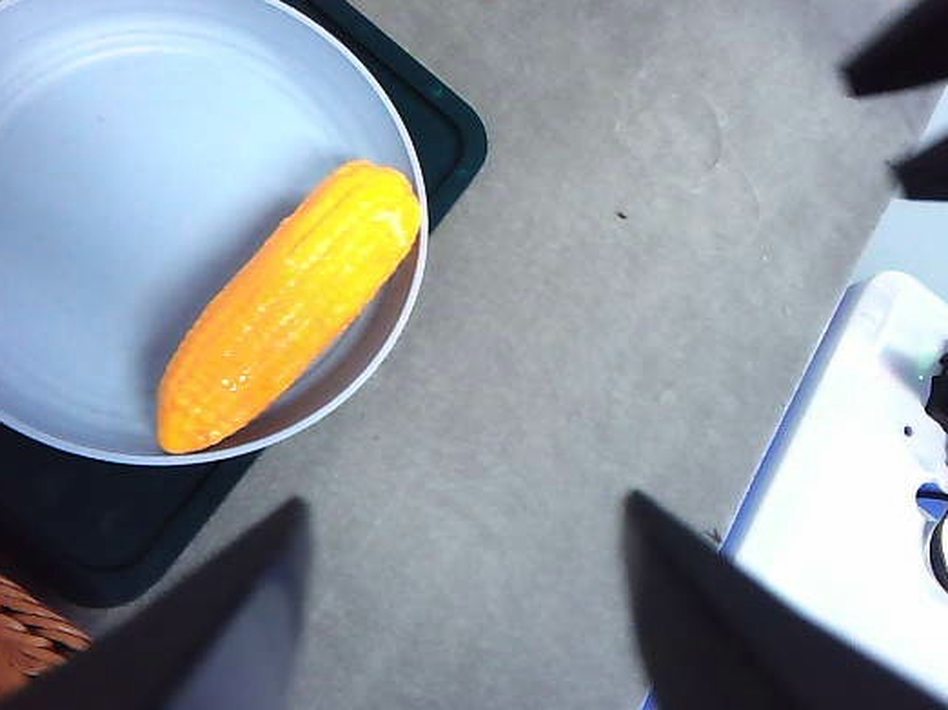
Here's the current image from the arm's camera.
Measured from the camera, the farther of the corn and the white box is the white box.
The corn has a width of 44 mm.
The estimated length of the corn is 139 mm.
